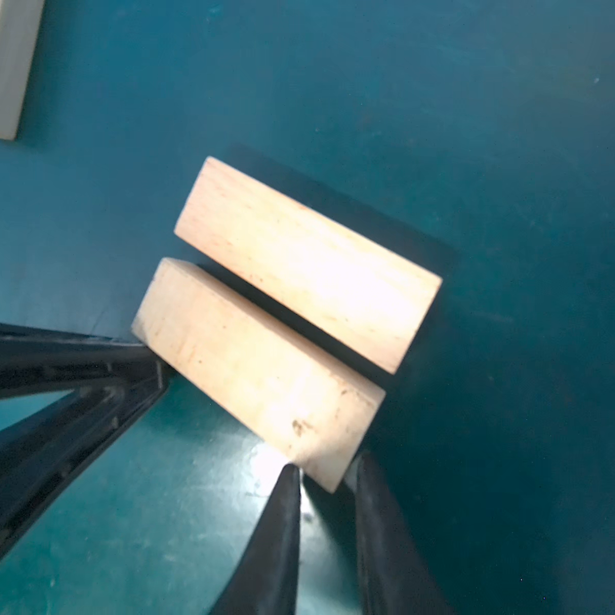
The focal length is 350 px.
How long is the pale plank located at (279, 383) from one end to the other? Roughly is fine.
Around 0.07 m.
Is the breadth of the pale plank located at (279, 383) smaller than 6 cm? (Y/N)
Y.
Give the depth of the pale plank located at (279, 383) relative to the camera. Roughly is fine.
Around 0.09 m.
